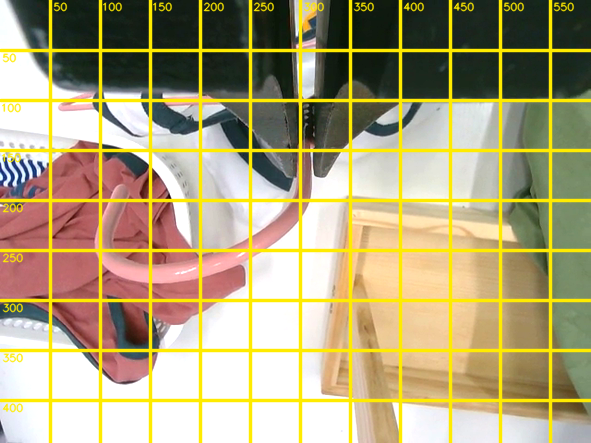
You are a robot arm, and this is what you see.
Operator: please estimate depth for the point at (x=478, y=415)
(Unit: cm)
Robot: 49.8 cm.
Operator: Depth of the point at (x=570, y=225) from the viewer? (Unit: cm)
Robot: 32.0 cm.
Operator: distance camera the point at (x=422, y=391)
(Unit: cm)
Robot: 43.4 cm.
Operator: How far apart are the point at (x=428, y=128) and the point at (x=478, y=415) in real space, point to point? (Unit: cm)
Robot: 40.5 cm.
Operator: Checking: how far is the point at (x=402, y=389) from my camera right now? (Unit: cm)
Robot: 43.5 cm.
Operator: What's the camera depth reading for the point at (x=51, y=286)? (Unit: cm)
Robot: 37.4 cm.
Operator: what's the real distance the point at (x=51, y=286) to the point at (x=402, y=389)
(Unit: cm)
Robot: 41.2 cm.
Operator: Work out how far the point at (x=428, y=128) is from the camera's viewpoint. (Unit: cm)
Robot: 37.9 cm.
